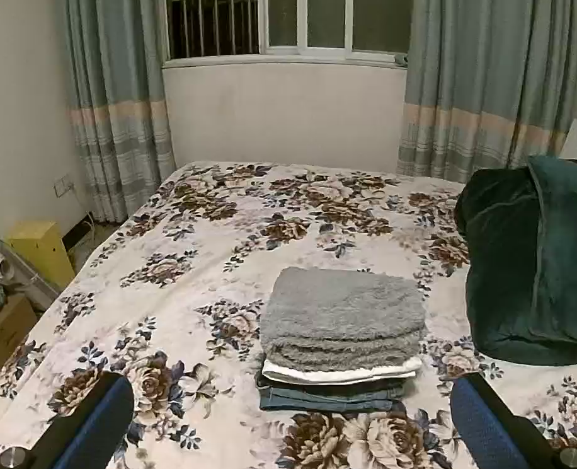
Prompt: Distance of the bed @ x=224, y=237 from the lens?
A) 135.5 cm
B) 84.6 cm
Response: A)

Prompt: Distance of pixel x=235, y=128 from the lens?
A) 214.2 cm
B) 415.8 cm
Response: A)

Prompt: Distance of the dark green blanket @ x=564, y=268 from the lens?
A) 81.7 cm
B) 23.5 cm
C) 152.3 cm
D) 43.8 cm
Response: A)

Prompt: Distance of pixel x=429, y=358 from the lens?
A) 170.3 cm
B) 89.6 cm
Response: B)

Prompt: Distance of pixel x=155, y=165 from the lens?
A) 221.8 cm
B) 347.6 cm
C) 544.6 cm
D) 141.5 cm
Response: A)

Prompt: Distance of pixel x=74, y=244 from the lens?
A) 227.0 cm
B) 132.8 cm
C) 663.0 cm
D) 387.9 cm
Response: A)

